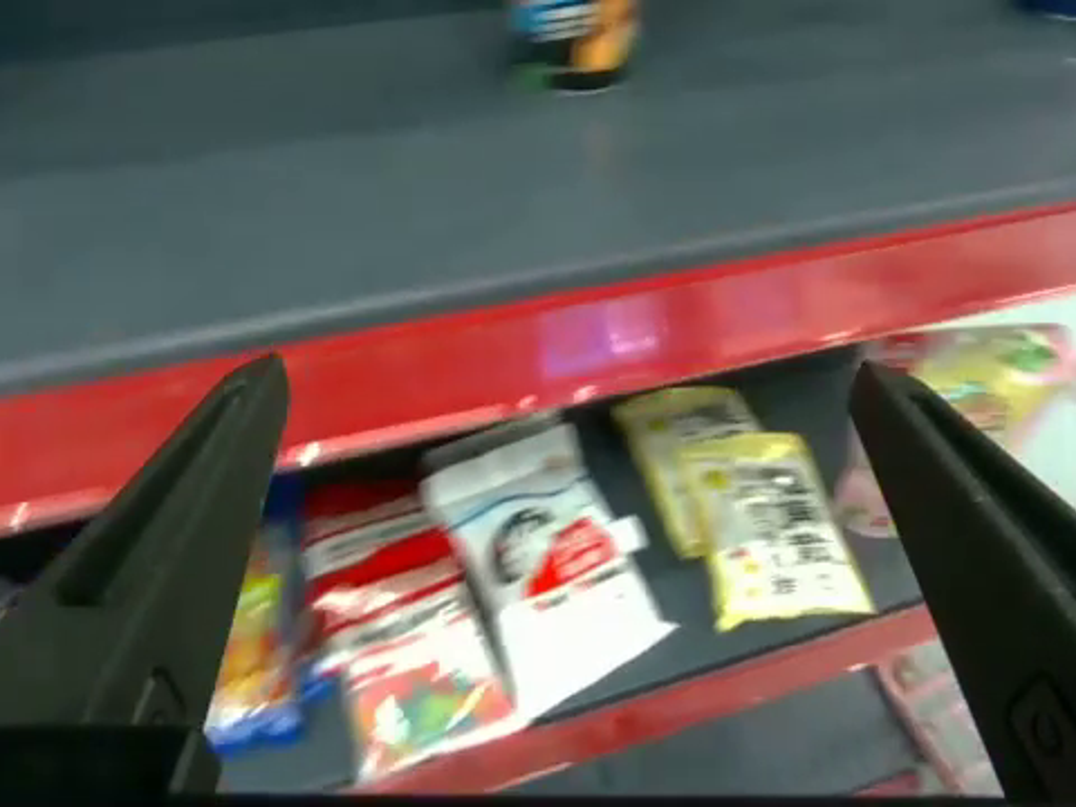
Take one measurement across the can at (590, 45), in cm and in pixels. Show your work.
True size: about 6.1 cm
Edge pixels: (514, 45), (633, 45)
Size in the image = 633 - 514 = 119 px
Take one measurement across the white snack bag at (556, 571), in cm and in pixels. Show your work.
True size: about 21.5 cm
Edge pixels: (501, 446), (603, 675)
Size in the image = sqrt((603 - 501)^2 + (675 - 446)^2) = 251 px
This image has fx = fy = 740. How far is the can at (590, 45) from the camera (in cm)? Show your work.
Depth = focal length * true size / size in the image = 740 * 6.1 / 119 = 37.9 cm
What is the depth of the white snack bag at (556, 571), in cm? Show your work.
Depth = focal length * true size / size in the image = 740 * 21.5 / 251 = 63.4 cm
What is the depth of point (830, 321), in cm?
28.3
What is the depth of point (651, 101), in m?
0.363
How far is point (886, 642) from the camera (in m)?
0.642
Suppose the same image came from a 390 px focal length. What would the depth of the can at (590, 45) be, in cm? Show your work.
Depth = focal length * true size / size in the image = 390 * 6.1 / 119 = 20.0 cm
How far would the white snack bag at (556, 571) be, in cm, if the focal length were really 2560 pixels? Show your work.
Depth = focal length * true size / size in the image = 2560 * 21.5 / 251 = 219.3 cm
